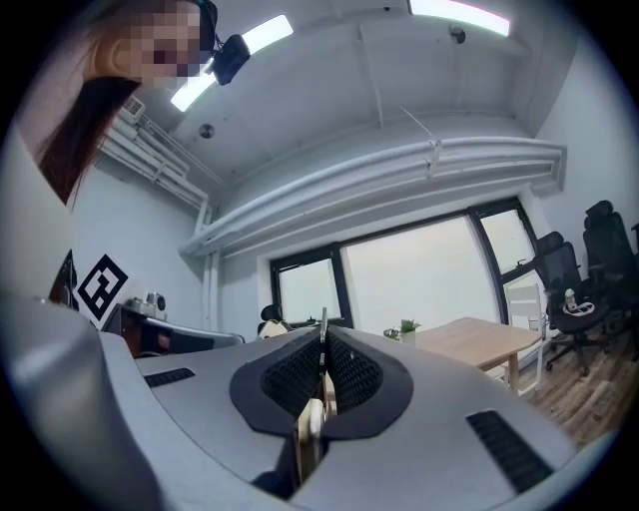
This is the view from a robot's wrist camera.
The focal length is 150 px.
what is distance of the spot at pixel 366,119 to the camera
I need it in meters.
1.62
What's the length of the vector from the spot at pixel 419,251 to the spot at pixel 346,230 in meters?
0.85
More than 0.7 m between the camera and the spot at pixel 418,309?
Yes
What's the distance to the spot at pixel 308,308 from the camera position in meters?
1.72
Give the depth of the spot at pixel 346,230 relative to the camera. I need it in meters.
1.49
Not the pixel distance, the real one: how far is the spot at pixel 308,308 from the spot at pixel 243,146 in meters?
2.43
